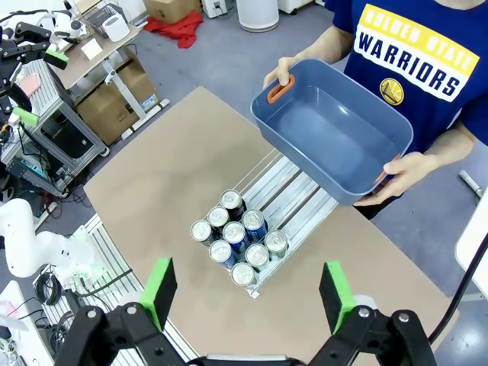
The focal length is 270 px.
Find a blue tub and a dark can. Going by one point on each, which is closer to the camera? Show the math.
Blue tub: at (328, 123), depth ≈ 55.9 cm
Dark can: at (232, 202), depth ≈ 66.6 cm
Depths: 55.9 < 66.6
Answer: blue tub
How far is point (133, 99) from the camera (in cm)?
184.4
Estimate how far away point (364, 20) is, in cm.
44.1
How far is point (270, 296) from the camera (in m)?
0.685
